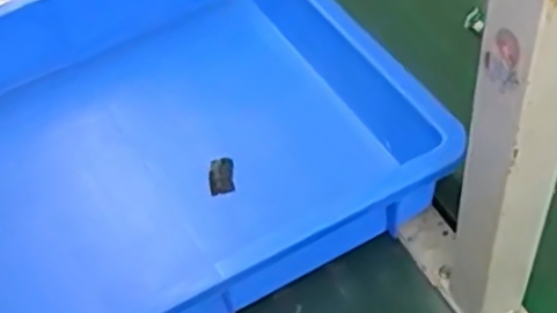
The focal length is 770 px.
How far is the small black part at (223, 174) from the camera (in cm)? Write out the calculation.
Edge pixels: (222, 157), (222, 195)
Physical span ≈ 3.2 cm
Apparent span = 195 - 157 = 38 px
Depth = focal length · physical span / apparent span = 770 · 3.2 / 38 = 64.8 cm
